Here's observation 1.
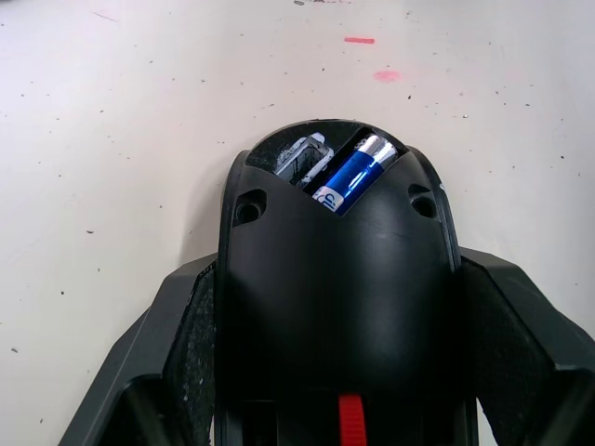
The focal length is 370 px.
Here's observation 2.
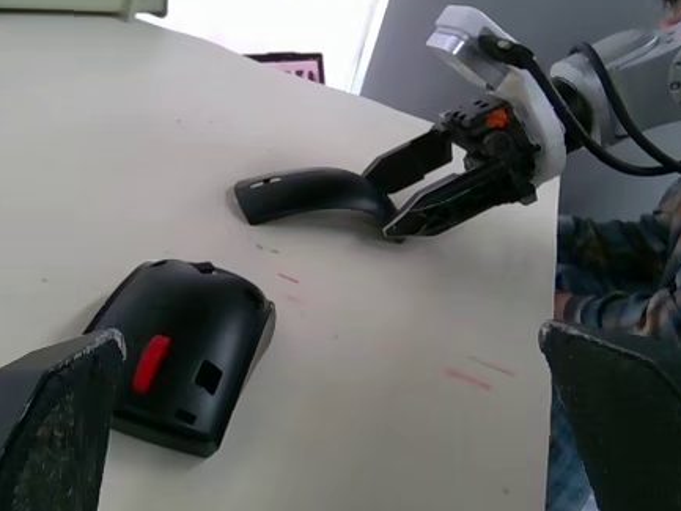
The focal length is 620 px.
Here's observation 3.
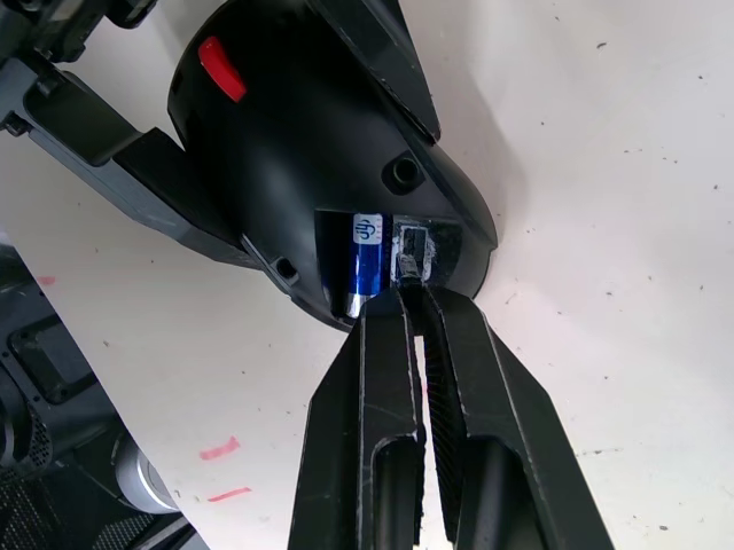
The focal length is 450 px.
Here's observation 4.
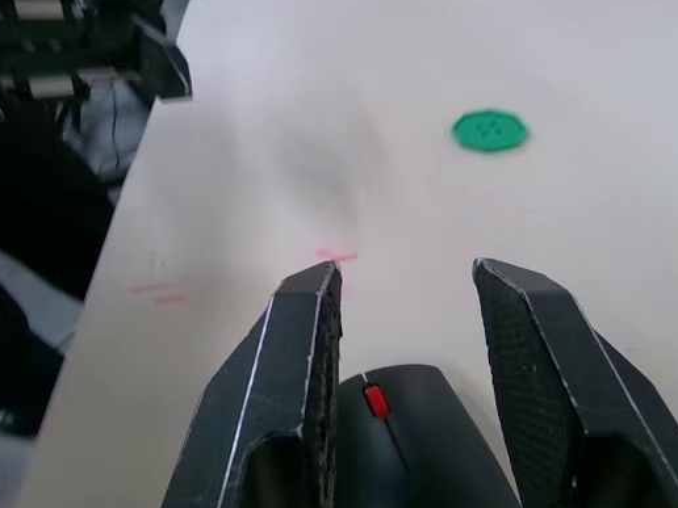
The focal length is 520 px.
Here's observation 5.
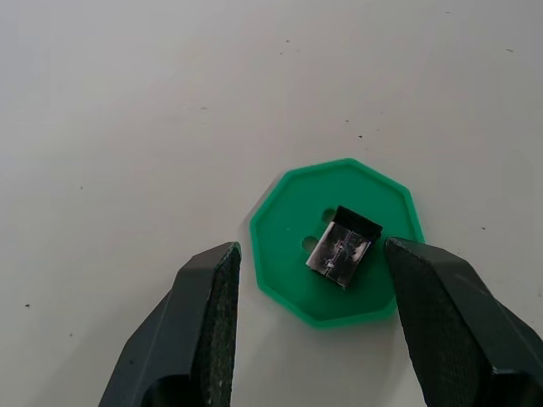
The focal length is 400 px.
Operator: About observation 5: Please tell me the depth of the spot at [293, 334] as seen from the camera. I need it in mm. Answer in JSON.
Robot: {"value_mm": 101}
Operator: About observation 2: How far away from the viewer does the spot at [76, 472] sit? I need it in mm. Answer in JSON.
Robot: {"value_mm": 76}
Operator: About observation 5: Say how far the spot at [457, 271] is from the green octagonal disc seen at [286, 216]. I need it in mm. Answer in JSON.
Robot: {"value_mm": 52}
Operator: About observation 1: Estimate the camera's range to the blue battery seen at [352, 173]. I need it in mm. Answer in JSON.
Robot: {"value_mm": 92}
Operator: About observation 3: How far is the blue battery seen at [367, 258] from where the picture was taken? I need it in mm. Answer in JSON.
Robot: {"value_mm": 113}
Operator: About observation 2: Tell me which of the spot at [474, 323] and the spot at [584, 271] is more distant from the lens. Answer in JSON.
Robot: {"value": "spot at [584, 271]"}
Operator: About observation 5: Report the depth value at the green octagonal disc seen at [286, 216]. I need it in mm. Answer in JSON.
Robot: {"value_mm": 113}
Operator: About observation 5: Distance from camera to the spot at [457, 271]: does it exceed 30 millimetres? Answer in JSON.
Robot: {"value": true}
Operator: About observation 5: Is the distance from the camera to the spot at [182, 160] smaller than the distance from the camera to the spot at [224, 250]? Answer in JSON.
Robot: {"value": false}
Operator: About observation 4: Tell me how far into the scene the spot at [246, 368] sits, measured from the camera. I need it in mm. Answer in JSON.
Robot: {"value_mm": 65}
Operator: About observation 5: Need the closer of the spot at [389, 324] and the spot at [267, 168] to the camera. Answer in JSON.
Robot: {"value": "spot at [389, 324]"}
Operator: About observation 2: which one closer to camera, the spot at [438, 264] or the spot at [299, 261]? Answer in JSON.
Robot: {"value": "spot at [299, 261]"}
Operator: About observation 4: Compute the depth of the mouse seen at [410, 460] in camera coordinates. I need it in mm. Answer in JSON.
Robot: {"value_mm": 147}
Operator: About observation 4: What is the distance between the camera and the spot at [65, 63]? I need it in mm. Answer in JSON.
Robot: {"value_mm": 230}
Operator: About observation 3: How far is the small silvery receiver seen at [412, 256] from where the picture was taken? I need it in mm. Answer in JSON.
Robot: {"value_mm": 112}
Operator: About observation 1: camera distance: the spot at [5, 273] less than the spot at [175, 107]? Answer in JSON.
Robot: {"value": true}
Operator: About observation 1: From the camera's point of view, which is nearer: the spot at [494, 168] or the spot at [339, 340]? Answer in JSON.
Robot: {"value": "spot at [339, 340]"}
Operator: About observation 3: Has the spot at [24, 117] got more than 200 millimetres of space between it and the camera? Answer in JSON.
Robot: {"value": false}
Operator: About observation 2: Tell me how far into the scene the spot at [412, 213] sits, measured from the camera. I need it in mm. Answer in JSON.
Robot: {"value_mm": 374}
